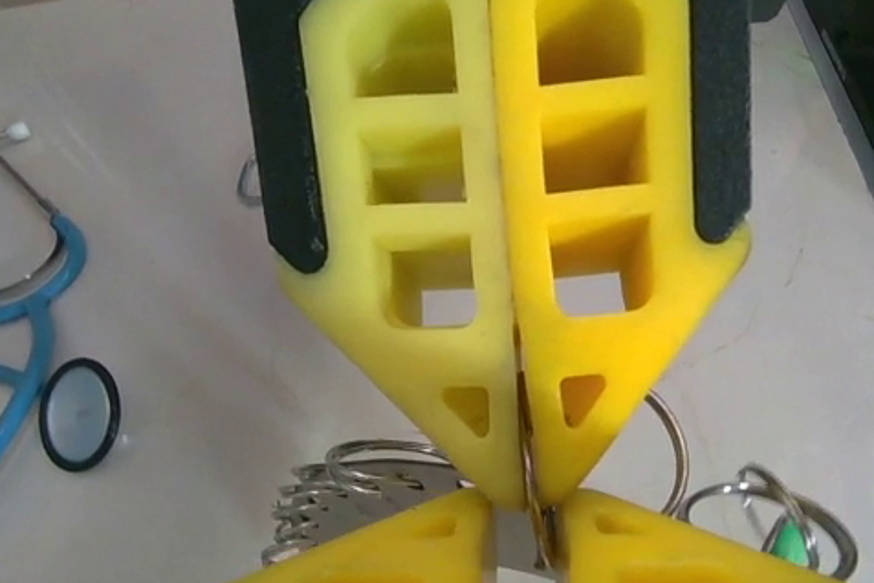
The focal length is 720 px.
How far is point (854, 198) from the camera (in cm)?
31.5
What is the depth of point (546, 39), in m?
0.077
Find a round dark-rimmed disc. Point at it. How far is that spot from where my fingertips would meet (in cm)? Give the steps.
Where the fingertips would meet: pixel (524, 525), depth ≈ 9.4 cm
Round dark-rimmed disc: pixel (81, 396), depth ≈ 30.1 cm
Ahead = object depth - fingertip depth = 30.1 - 9.4 = 20.7 cm
Right of the fingertips ≈ -18.3 cm
Down from the fingertips ≈ 2.4 cm
Total distance = √(ahead² + right² + down²) = √(20.7² + (-18.3)² + 2.4²) = 27.7 cm
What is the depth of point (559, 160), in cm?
7.9
